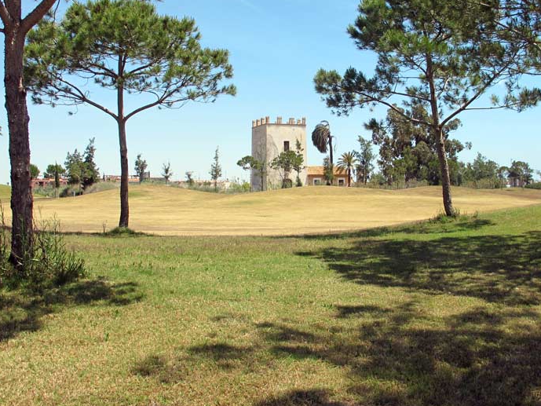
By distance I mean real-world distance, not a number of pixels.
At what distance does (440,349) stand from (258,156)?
7240cm

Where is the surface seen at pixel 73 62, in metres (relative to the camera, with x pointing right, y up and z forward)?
(-6.44, 4.61, 18.28)

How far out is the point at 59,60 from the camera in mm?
17762

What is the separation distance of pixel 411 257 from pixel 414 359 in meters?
7.17

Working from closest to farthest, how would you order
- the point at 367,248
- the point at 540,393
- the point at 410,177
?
the point at 540,393
the point at 367,248
the point at 410,177

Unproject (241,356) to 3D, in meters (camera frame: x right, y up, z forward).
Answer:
(-0.25, -1.33, 4.87)

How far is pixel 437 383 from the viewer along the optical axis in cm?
415

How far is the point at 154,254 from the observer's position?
1177 cm

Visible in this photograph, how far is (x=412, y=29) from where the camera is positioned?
18.3m

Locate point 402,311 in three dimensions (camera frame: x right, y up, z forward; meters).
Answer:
(1.59, -1.30, 6.63)

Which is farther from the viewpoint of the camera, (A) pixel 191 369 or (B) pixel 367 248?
(B) pixel 367 248

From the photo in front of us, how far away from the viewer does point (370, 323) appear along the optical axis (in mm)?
6016

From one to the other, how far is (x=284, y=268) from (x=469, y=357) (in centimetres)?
555

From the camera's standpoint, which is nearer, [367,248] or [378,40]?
[367,248]

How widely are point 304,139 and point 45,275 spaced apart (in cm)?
7108

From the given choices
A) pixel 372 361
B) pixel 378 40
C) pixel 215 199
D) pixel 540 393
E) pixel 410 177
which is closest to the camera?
pixel 540 393

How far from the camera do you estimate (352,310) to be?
6683 millimetres

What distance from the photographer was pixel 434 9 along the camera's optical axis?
15299 mm

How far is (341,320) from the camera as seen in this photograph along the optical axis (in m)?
6.19

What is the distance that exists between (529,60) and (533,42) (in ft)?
2.43

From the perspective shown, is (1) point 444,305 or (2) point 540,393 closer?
(2) point 540,393

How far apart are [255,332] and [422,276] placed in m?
4.45

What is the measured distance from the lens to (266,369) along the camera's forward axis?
178 inches
